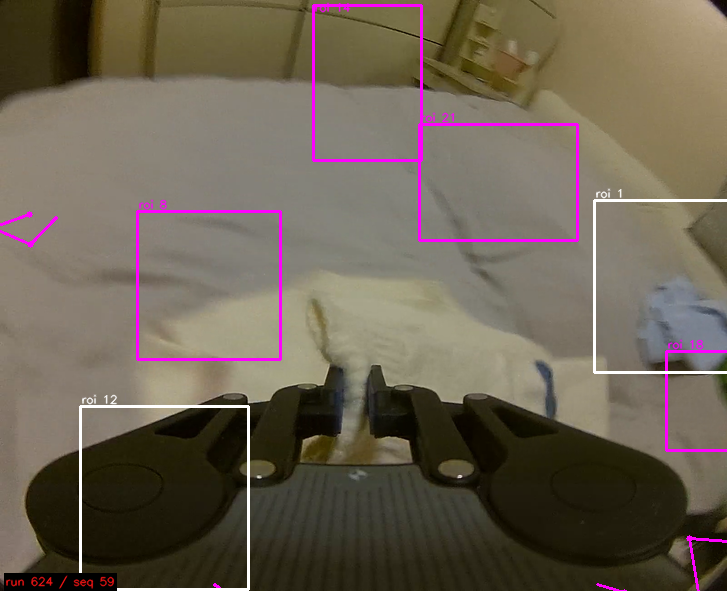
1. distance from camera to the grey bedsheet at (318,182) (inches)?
19.0
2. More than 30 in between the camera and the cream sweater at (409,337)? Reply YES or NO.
NO
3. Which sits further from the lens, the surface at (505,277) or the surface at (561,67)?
surface at (561,67)
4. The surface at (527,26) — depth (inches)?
41.2
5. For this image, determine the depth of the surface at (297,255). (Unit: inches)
15.0
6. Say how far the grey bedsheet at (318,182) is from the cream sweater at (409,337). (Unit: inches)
11.2
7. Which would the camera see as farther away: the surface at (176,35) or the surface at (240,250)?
surface at (176,35)
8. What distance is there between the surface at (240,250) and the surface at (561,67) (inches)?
62.6
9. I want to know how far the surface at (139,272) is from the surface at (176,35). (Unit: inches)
56.3
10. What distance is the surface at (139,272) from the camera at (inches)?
11.7
